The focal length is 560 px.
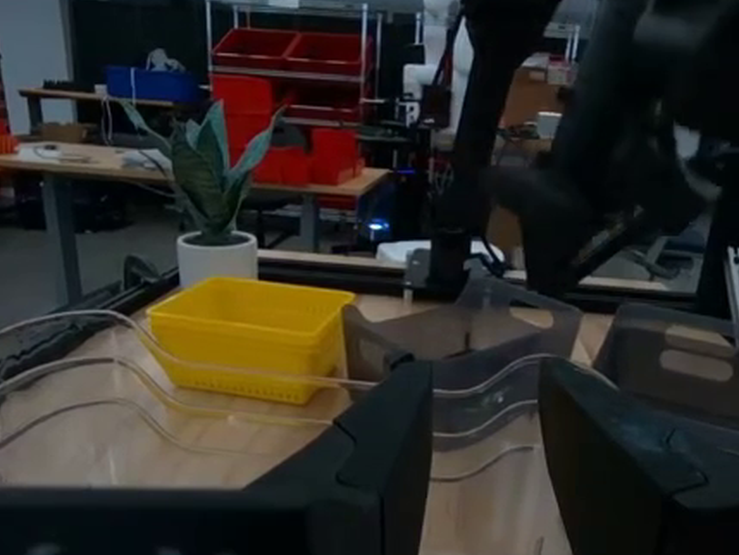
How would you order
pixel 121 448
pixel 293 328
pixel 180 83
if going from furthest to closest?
pixel 180 83 > pixel 293 328 > pixel 121 448

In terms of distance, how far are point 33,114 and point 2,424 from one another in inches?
180.07

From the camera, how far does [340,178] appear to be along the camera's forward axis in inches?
96.15

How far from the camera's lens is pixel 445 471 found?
0.420 meters

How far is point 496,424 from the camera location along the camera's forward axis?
0.461m

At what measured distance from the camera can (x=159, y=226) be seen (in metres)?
4.292

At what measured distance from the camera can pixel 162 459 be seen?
427 mm

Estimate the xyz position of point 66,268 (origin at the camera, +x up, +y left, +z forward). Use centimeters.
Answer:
(4.4, 148.3, 297.4)

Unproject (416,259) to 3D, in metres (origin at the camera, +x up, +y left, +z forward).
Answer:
(0.026, -0.069, 0.801)

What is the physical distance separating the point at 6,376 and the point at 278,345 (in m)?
0.237

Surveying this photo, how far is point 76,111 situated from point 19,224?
35.52 inches

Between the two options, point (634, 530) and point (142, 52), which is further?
point (142, 52)

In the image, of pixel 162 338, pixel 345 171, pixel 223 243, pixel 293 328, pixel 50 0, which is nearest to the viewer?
pixel 162 338

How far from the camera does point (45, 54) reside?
461.5 centimetres

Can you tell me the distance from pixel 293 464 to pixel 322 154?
2396mm

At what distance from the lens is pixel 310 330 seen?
58.1cm

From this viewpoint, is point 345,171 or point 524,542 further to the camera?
point 345,171

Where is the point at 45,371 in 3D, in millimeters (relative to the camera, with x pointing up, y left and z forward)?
(-85, 289, 541)

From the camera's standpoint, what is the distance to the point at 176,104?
12.359 ft

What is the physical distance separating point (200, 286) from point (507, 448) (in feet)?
1.099

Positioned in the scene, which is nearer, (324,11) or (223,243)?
(223,243)

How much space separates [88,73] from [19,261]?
5.982 ft

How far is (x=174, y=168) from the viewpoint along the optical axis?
683mm
